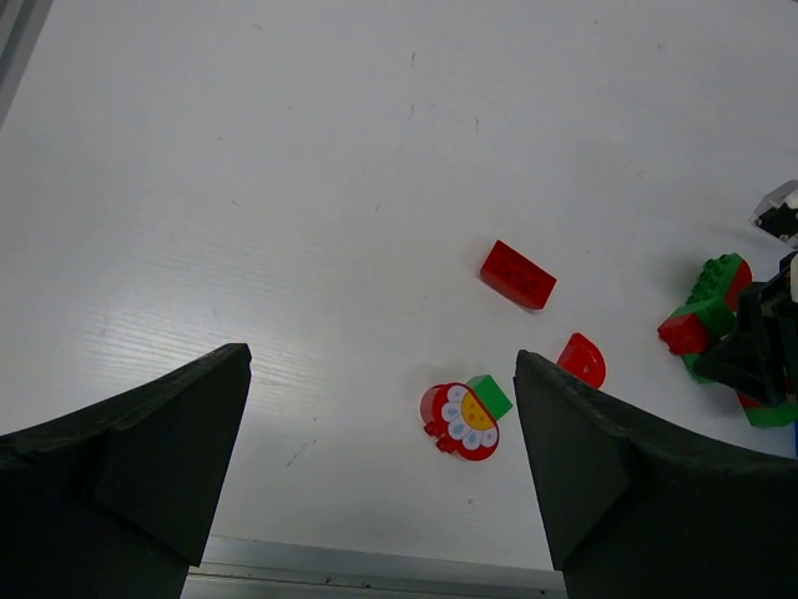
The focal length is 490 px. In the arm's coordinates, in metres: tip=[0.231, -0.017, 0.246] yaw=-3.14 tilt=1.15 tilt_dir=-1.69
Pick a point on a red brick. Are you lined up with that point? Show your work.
Red brick: pixel (518, 273)
Going straight down, the gripper lands at: (312, 400)
Gap right in the picture ≈ 0.167 m
Gap up in the picture ≈ 0.109 m
Picture right, in the arm's axes = (cos(yaw), sin(yaw)) = (cos(-3.14), sin(-3.14)) = (-1.000, -0.002)
Picture up, in the arm's axes = (-sin(yaw), cos(yaw)) = (0.002, -1.000)
Move = gap right × picture right + gap up × picture up = 0.167 × (-1.000, -0.002) + 0.109 × (0.002, -1.000) = (-0.167, -0.109) m
New position = tip + move = (0.231, -0.017) + (-0.167, -0.109) = (0.064, -0.126) m
Length of the move = √((-0.167)² + (-0.109)²) = 0.199 m
Lined up (within 0.02 m)? 0.199 ≥ 0.02, so no
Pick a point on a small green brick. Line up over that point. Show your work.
Small green brick: pixel (491, 396)
Going straight down, the gripper lands at: (312, 400)
Gap right in the picture ≈ 0.134 m
Gap up in the picture ≈ 0.004 m
Picture right, in the arm's axes = (cos(yaw), sin(yaw)) = (cos(-3.14), sin(-3.14)) = (-1.000, -0.002)
Picture up, in the arm's axes = (-sin(yaw), cos(yaw)) = (0.002, -1.000)
Move = gap right × picture right + gap up × picture up = 0.134 × (-1.000, -0.002) + 0.004 × (0.002, -1.000) = (-0.134, -0.004) m
New position = tip + move = (0.231, -0.017) + (-0.134, -0.004) = (0.097, -0.021) m
Length of the move = √((-0.134)² + (-0.004)²) = 0.134 m
Lined up before the move (within 0.02 m)? 0.134 ≥ 0.02, so no
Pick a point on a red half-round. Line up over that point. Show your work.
Red half-round: pixel (581, 360)
Going straight down, the gripper lands at: (312, 400)
Gap right in the picture ≈ 0.228 m
Gap up in the picture ≈ 0.038 m
Picture right, in the arm's axes = (cos(yaw), sin(yaw)) = (cos(-3.14), sin(-3.14)) = (-1.000, -0.002)
Picture up, in the arm's axes = (-sin(yaw), cos(yaw)) = (0.002, -1.000)
Move = gap right × picture right + gap up × picture up = 0.228 × (-1.000, -0.002) + 0.038 × (0.002, -1.000) = (-0.228, -0.038) m
New position = tip + move = (0.231, -0.017) + (-0.228, -0.038) = (0.003, -0.055) m
Length of the move = √((-0.228)² + (-0.038)²) = 0.231 m
Lined up before the move (within 0.02 m)? 0.231 ≥ 0.02, so no
